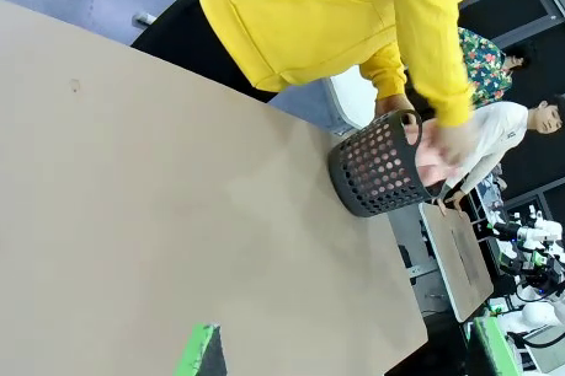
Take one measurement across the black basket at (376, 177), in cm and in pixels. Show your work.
Real size ≈ 19.8 cm
Opposite edges: (368, 125), (395, 208)
Size in the image = sqrt((395 - 368)^2 + (208 - 125)^2) = 87 px
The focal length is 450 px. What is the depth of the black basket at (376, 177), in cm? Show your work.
Depth = focal length * real size / size in the image = 450 * 19.8 / 87 = 102.4 cm
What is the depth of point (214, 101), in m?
0.72
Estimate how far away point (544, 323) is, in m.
1.87
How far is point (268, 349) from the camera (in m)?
0.61
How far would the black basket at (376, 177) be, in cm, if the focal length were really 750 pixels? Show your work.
Depth = focal length * real size / size in the image = 750 * 19.8 / 87 = 170.7 cm
